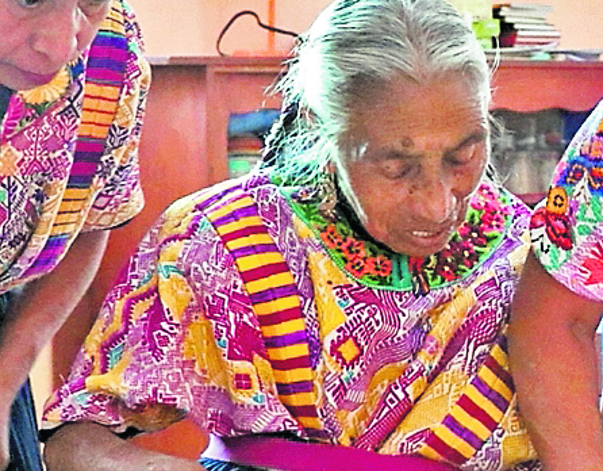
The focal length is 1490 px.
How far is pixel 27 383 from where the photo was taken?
178 centimetres

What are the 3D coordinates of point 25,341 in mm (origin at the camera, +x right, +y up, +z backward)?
(-314, -121, -1711)

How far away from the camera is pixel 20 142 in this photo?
156 cm

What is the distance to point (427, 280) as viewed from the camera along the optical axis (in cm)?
173

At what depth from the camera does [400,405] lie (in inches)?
67.3

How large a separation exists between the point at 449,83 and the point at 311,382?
0.37 meters

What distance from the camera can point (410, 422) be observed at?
170cm

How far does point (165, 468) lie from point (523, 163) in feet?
7.72

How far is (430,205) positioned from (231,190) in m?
0.25

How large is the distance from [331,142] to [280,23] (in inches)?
96.2

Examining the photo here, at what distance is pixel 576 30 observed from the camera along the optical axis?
4.53 meters

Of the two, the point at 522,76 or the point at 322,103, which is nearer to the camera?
the point at 322,103

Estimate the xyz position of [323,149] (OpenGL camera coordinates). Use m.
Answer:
(0.03, 0.10, -1.73)

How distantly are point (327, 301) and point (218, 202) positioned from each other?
18 centimetres

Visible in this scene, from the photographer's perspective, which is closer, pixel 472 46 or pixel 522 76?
pixel 472 46

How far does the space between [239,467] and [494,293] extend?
36cm

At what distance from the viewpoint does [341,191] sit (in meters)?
1.72

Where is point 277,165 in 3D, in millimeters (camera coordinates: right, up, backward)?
(-28, 83, -1788)

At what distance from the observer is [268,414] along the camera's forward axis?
1686 millimetres

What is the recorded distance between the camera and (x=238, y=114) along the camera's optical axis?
3538 millimetres

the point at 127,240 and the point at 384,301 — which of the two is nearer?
the point at 384,301
